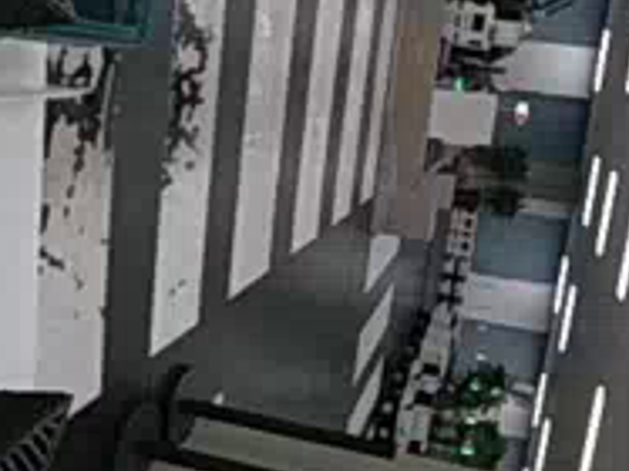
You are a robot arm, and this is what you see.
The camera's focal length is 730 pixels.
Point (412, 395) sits 9.65 m from the camera.
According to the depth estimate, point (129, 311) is 2.43 m from the camera.
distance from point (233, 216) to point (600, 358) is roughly 6.95 m
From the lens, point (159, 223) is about 2.53 m away.
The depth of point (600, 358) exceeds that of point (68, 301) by 6.75 m.
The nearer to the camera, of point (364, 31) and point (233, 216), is point (233, 216).
